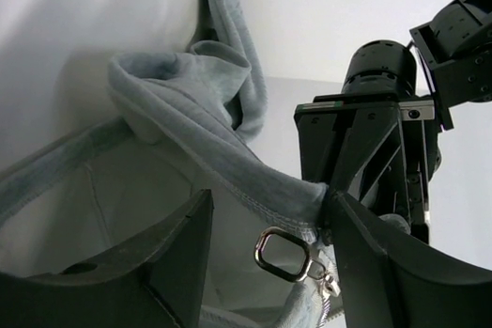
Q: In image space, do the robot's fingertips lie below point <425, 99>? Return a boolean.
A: true
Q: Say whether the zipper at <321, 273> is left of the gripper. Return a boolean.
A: false
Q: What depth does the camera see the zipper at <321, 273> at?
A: approx. 15.6 centimeters
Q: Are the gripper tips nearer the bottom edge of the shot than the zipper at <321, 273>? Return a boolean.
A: false
